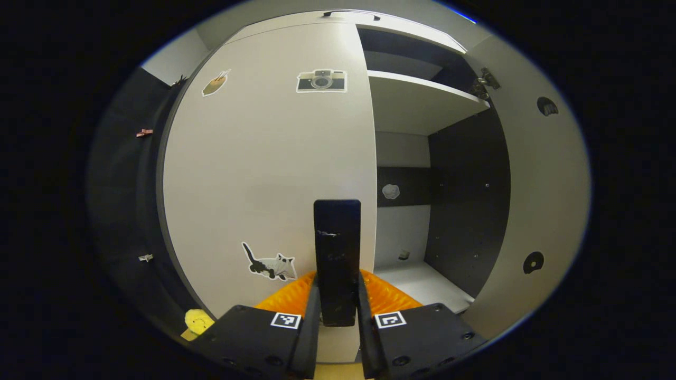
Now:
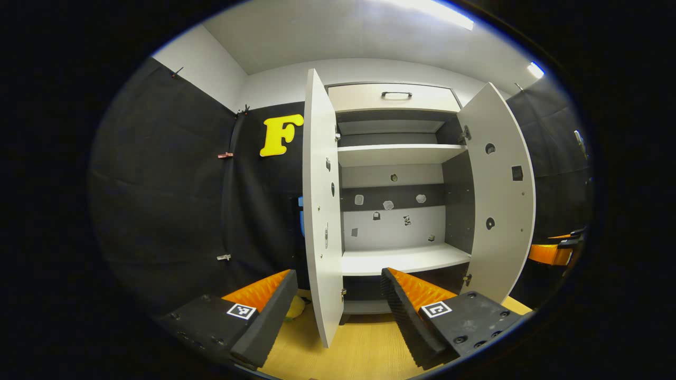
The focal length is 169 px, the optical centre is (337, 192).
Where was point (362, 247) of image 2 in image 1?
hidden
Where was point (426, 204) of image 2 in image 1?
[400, 202]
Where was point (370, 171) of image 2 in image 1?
hidden
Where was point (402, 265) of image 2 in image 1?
hidden
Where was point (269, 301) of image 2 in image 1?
on the gripper
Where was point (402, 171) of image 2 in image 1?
hidden
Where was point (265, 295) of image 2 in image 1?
on the gripper
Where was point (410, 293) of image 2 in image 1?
on the gripper
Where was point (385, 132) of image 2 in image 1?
hidden
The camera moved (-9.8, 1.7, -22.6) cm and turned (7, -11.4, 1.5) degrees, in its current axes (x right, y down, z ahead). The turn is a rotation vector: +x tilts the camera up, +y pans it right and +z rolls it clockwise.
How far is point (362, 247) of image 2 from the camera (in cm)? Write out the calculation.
Same point in image 1: hidden, so can't triangulate
Depth: about 68.5 cm
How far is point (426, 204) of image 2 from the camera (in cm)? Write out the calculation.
Same point in image 1: (400, 202)
Lens distortion: too large to triangulate
Depth: about 63.5 cm
